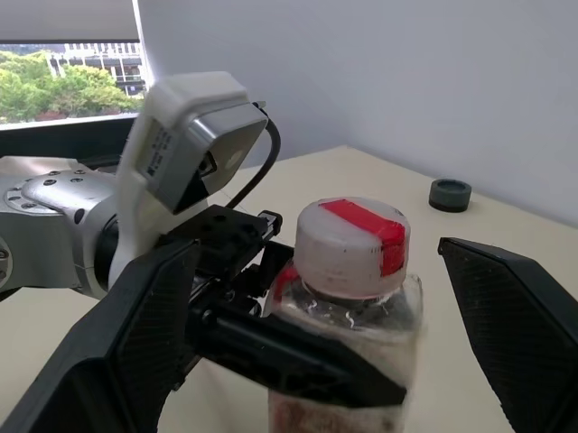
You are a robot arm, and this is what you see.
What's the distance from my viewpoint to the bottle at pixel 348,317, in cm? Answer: ~10.9 cm
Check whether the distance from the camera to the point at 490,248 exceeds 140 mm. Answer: no
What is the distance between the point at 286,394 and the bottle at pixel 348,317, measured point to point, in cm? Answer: ~3.0 cm
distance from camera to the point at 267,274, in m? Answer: ~0.181 m
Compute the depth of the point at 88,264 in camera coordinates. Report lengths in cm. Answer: ~16.7 cm
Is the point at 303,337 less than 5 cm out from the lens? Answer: no
